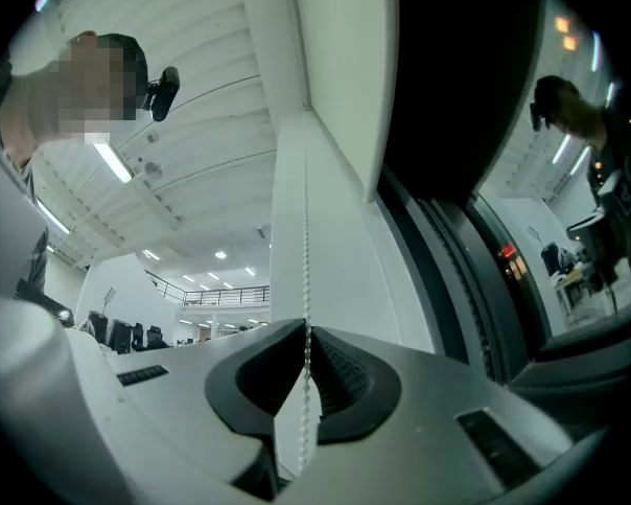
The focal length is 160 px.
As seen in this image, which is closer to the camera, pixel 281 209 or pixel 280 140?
pixel 281 209

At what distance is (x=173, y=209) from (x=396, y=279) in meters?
2.51

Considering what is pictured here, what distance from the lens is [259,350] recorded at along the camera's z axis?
2.53 inches

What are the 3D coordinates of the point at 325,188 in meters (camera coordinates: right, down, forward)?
(0.026, -0.158, 0.374)

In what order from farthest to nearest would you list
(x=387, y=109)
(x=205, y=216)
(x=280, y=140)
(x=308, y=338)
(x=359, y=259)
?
(x=205, y=216)
(x=280, y=140)
(x=359, y=259)
(x=387, y=109)
(x=308, y=338)

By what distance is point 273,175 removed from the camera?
4.974 feet

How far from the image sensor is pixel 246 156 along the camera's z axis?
1280mm

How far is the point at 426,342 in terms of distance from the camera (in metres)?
0.20

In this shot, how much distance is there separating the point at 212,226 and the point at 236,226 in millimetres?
348

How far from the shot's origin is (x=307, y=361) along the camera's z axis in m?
0.10

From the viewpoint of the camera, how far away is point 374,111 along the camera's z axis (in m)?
0.18

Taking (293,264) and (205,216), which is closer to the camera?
(293,264)

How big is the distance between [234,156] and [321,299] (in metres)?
1.61

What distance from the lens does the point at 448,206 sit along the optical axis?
0.750ft

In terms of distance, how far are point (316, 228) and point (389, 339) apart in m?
0.23

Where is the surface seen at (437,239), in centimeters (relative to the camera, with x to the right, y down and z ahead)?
(18.7, -1.8, 21.0)

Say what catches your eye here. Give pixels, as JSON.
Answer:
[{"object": "chain", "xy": [306, 264]}]

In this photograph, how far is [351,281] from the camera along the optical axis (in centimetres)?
25.7
